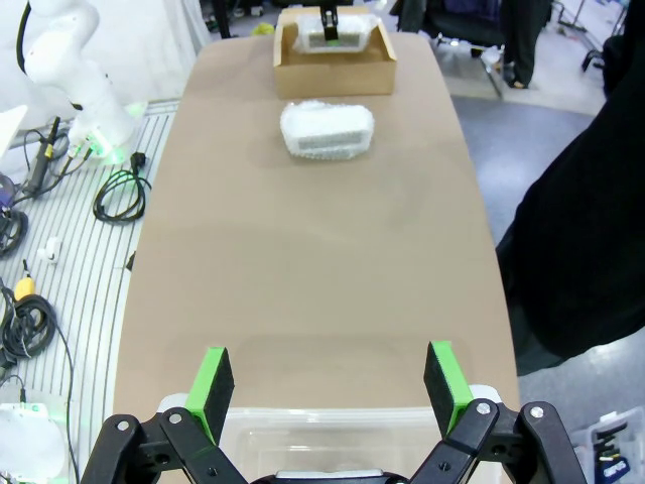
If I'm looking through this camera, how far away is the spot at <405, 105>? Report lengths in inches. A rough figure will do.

28

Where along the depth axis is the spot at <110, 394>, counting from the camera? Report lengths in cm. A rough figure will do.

59

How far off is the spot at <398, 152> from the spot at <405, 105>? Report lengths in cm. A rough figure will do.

14

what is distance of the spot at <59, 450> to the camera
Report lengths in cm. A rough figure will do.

51

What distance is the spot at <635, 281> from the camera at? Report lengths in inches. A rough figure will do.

15

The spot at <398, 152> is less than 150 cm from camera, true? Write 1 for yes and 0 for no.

1

